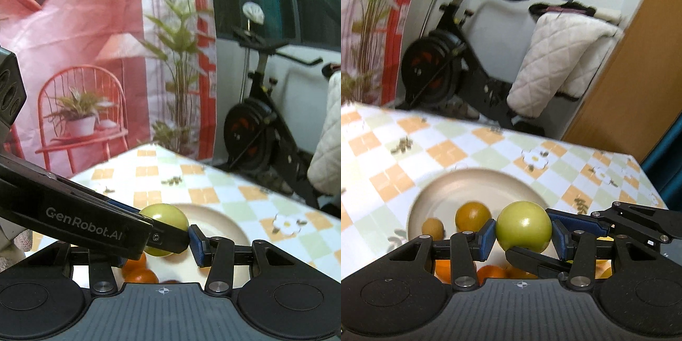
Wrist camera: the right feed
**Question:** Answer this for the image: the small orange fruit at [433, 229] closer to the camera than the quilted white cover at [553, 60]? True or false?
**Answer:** true

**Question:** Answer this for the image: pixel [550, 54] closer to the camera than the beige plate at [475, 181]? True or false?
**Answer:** false

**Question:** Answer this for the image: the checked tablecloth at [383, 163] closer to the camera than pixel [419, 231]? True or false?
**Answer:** false

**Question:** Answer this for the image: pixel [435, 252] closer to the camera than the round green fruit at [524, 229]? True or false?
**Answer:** true

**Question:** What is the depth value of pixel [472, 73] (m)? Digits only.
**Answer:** 0.932

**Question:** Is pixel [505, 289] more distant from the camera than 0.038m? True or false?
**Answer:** true

